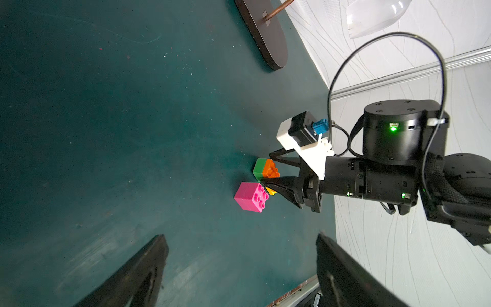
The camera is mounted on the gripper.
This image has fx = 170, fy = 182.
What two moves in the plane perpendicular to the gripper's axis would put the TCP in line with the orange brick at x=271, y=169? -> Aligning the claw with the orange brick at x=271, y=169 in the gripper's frame takes 4.9 cm to the right and 8.0 cm down.
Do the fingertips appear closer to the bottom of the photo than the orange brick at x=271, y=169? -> Yes.
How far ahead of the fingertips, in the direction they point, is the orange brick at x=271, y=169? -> The orange brick at x=271, y=169: 19.3 cm.
